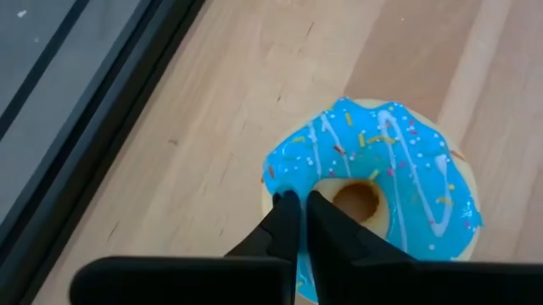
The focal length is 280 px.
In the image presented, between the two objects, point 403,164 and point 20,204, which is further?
point 20,204

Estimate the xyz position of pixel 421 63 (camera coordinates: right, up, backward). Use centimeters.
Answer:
(7.4, 4.7, -13.7)

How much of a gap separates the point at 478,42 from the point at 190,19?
15.5 cm

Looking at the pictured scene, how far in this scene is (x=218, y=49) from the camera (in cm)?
15.5

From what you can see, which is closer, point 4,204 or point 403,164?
point 403,164

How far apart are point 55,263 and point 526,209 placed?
0.730ft

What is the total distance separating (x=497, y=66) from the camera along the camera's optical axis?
13.2cm

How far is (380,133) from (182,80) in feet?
0.357

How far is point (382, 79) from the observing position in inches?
5.44

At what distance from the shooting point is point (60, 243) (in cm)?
13.8

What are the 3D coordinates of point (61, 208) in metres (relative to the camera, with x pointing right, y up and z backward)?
(-0.105, -0.027, -0.135)

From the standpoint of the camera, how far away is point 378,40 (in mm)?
143

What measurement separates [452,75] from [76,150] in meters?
0.189

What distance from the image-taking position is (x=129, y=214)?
5.48 inches

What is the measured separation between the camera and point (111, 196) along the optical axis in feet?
0.469

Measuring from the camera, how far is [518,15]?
136mm
